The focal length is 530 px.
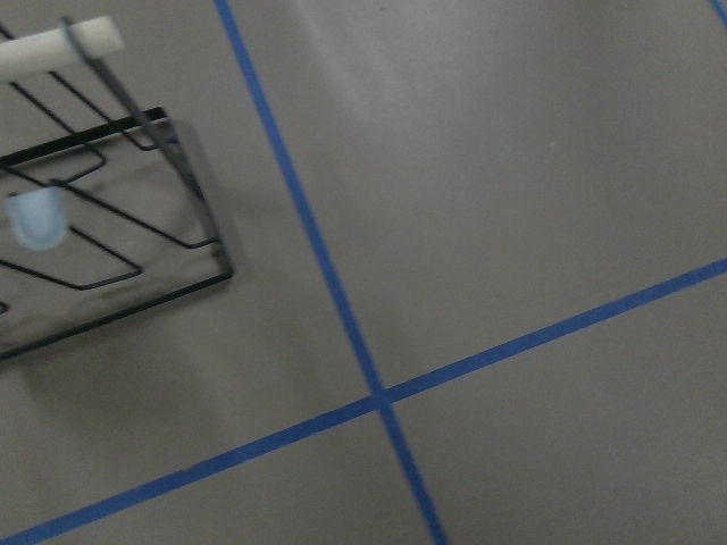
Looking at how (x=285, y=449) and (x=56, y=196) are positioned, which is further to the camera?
(x=285, y=449)

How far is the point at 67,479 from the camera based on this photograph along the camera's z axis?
33.5cm

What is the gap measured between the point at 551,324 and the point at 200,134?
0.29 meters

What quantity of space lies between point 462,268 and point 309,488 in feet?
0.60

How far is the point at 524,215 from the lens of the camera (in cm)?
38.9

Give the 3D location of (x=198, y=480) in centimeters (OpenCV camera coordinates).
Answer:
(-10.6, 13.3, 33.9)

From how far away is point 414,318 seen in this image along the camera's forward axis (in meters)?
0.37

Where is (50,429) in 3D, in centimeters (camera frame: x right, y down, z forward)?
(-20.3, 10.1, 34.1)

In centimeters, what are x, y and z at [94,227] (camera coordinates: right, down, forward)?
(-18.9, -3.3, 37.0)

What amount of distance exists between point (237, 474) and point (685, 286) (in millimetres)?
340

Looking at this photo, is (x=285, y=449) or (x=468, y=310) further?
(x=468, y=310)

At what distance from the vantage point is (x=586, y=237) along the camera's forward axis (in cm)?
38.7

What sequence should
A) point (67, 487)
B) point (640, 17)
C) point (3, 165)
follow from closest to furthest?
point (67, 487) < point (3, 165) < point (640, 17)

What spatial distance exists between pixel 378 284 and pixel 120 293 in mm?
177

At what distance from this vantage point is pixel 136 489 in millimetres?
336

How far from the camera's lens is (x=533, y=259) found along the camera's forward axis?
0.38 meters

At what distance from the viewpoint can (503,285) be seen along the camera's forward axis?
1.235 feet

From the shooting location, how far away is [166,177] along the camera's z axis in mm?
380

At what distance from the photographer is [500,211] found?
388 mm

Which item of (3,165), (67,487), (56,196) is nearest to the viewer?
(56,196)

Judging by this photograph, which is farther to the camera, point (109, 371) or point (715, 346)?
point (715, 346)

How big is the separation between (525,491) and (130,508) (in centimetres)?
25.6

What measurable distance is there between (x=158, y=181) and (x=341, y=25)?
0.19 metres
